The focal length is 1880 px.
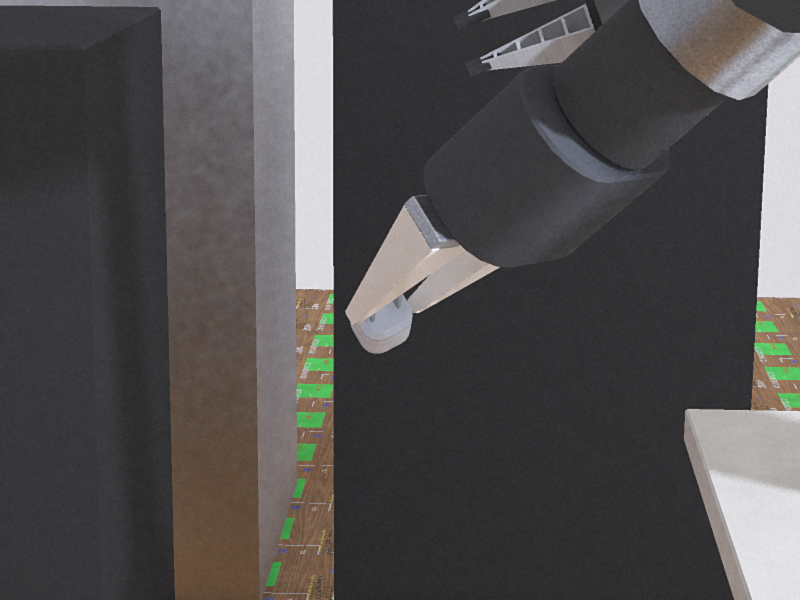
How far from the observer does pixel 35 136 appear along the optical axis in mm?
1865

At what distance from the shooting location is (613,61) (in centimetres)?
69.5

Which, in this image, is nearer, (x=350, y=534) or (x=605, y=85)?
(x=605, y=85)

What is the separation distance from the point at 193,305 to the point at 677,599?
3.264 ft

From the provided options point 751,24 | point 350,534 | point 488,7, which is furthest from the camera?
point 350,534

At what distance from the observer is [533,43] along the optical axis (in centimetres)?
127.6

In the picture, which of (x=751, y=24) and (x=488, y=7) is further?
(x=488, y=7)

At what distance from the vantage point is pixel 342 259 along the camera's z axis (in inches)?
96.50

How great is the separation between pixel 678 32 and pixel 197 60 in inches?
94.30

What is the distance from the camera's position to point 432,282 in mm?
816

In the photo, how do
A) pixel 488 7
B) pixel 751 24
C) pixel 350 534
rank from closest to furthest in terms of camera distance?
pixel 751 24, pixel 488 7, pixel 350 534

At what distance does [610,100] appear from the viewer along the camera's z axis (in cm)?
69.9

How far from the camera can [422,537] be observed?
2538 millimetres

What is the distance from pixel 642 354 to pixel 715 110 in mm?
331

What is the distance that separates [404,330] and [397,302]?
0.015 metres

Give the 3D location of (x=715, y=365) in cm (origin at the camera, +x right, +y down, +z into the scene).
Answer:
(41.2, 8.6, 246.1)

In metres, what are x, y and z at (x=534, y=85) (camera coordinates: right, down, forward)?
(0.051, -0.081, 0.714)

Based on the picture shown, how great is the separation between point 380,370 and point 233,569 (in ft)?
2.819

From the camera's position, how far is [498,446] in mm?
2502

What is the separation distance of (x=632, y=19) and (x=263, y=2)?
2.492 metres

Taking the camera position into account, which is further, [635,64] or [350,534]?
[350,534]

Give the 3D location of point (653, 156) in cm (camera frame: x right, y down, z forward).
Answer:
(9.7, -5.5, 71.8)

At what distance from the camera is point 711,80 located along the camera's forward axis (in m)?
0.678
